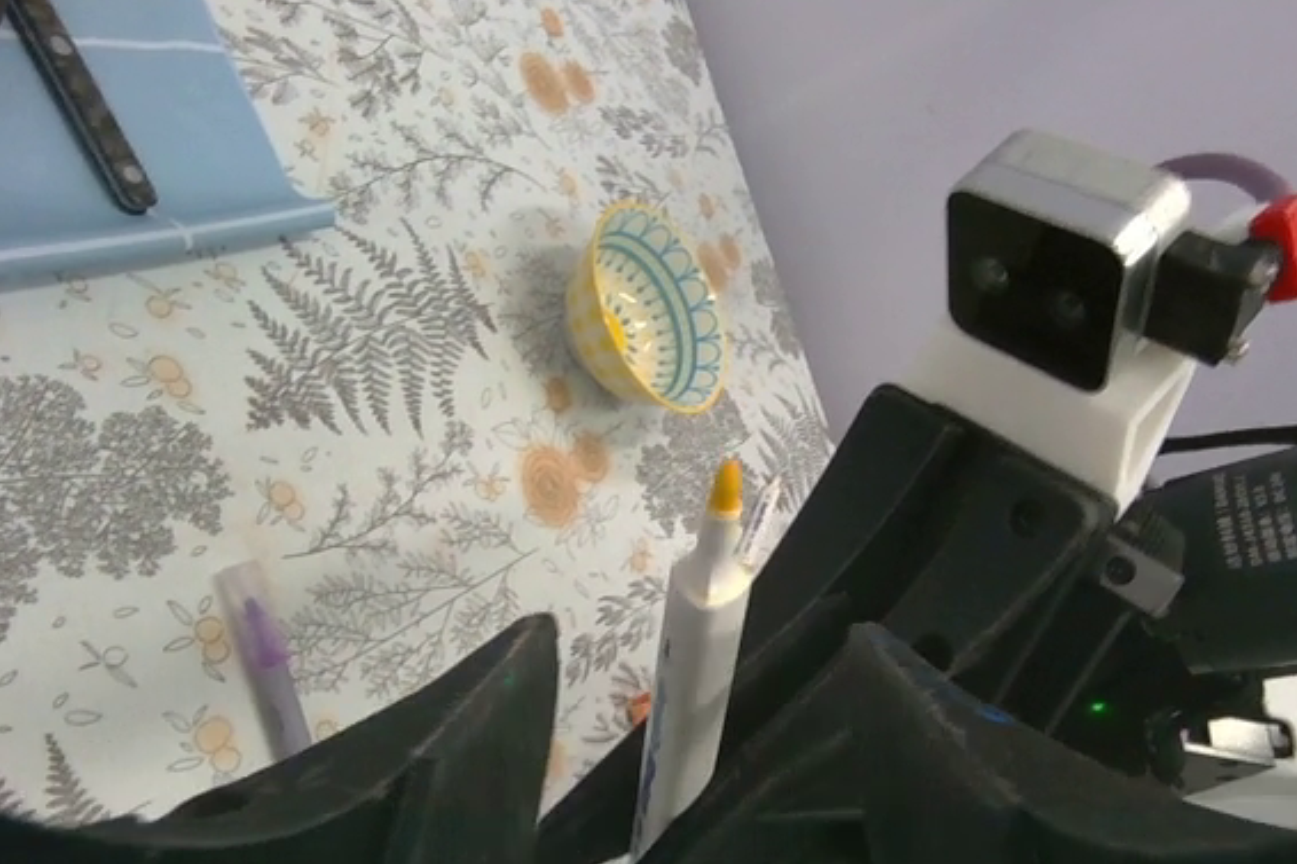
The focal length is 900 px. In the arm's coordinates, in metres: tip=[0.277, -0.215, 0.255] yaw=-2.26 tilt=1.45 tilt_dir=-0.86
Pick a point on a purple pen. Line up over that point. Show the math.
Purple pen: at (257, 633)
Going straight down, the gripper lands at: (81, 792)
Offset right in the image: about 0.036 m
Offset up in the image: about 0.061 m
Image right, in the arm's axes = (cos(yaw), sin(yaw)) = (cos(-2.26), sin(-2.26)) = (-0.636, -0.772)
Image up, in the arm's axes = (-sin(yaw), cos(yaw)) = (0.772, -0.636)
Move = offset right * image right + offset up * image up = 0.036 * (-0.636, -0.772) + 0.061 * (0.772, -0.636) = (0.024, -0.067) m
Target = tip + move = (0.277, -0.215) + (0.024, -0.067) = (0.301, -0.282) m
Length of the move = sqrt(0.024^2 + (-0.067)^2) = 0.071 m
Lined up to begin with (within 0.02 m)? 0.071 >= 0.02, so no
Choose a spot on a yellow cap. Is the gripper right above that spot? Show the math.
Yellow cap: at (727, 498)
Going straight down, the gripper lands at: (81, 792)
Offset right in the image: about -0.016 m (measured parallel to the ground, though from here the point appears right of the landing spot)
Offset up in the image: about 0.013 m
Image right, in the arm's axes = (cos(yaw), sin(yaw)) = (cos(-2.26), sin(-2.26)) = (-0.636, -0.772)
Image up, in the arm's axes = (-sin(yaw), cos(yaw)) = (0.772, -0.636)
Move = offset right * image right + offset up * image up = -0.016 * (-0.636, -0.772) + 0.013 * (0.772, -0.636) = (0.020, 0.004) m
Target = tip + move = (0.277, -0.215) + (0.020, 0.004) = (0.297, -0.211) m
Length of the move = sqrt(0.020^2 + 0.004^2) = 0.02040 m
Lined up (within 0.02 m)? 0.02040 >= 0.02, so no
